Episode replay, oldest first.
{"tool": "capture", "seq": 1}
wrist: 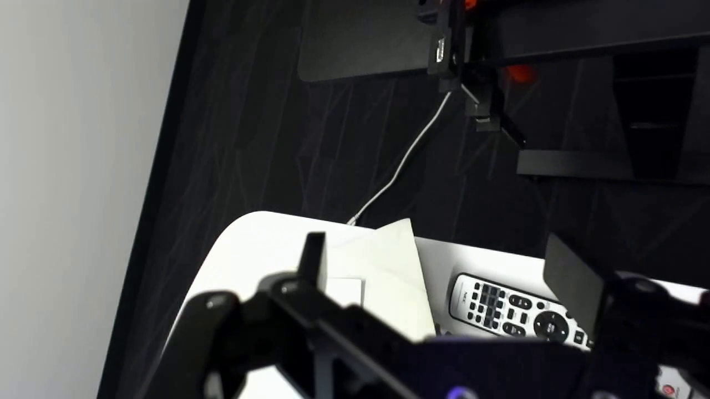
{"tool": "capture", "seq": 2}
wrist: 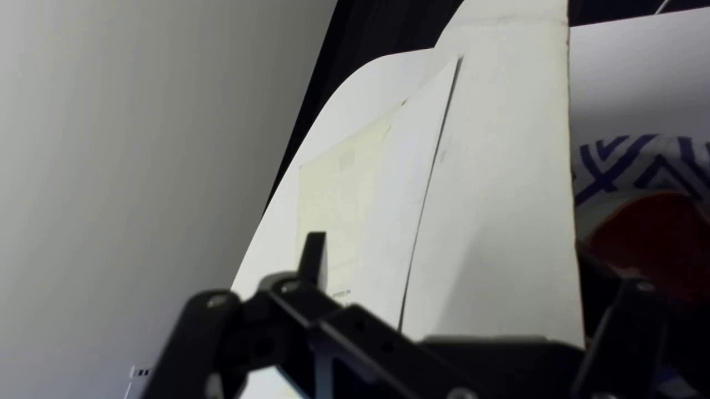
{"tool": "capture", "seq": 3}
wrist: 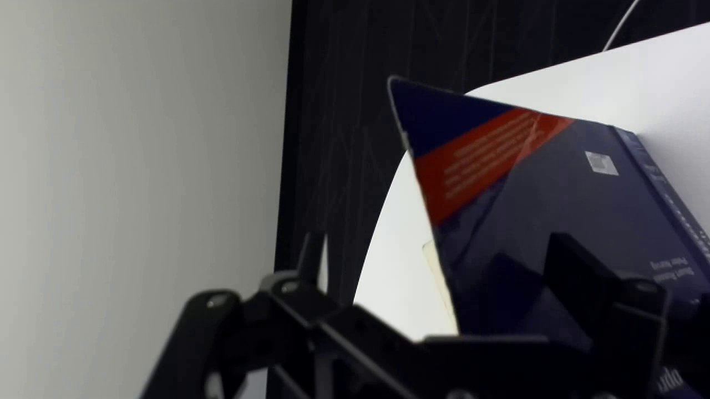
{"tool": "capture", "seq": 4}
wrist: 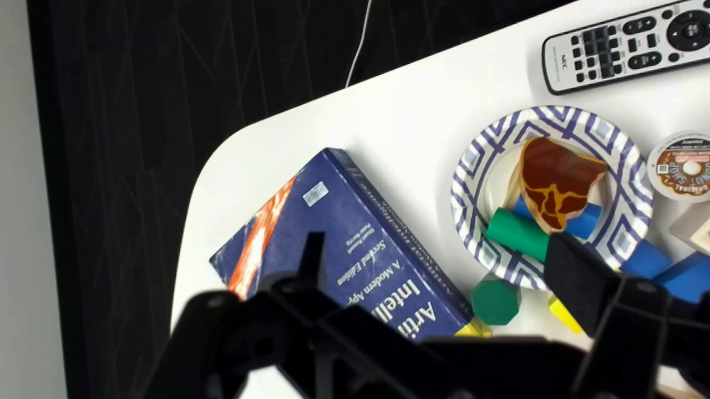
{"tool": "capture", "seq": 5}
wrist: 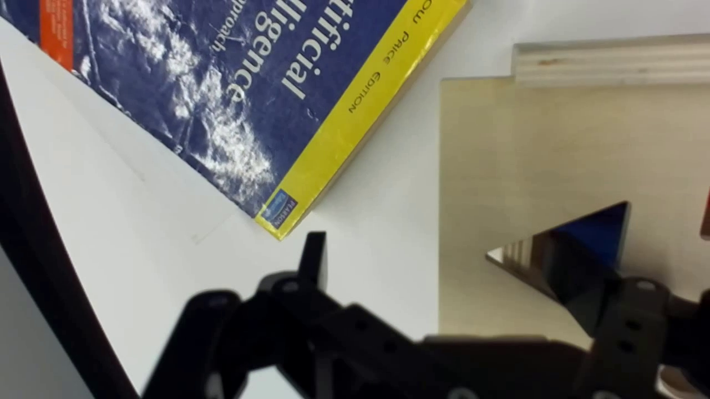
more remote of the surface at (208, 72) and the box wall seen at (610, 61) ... The surface at (208, 72).
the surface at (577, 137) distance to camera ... 0.15 m.
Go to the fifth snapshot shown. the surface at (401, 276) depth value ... 0.31 m.
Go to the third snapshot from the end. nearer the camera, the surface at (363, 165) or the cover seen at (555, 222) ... The cover seen at (555, 222).
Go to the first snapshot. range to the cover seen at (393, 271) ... 0.47 m.
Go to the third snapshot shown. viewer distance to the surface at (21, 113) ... 1.57 m.
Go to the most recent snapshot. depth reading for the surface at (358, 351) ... 0.08 m.
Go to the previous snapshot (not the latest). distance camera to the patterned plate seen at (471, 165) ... 0.36 m.
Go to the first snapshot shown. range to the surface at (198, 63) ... 2.36 m.
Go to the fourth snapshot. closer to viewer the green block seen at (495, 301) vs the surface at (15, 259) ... The green block seen at (495, 301).
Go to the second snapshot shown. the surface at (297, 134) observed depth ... 2.43 m.
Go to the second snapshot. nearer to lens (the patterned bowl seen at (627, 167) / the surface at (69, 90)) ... The patterned bowl seen at (627, 167).
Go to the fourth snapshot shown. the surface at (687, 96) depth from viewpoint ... 0.32 m.
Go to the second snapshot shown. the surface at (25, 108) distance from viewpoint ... 1.70 m.
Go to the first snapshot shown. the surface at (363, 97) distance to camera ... 1.58 m.
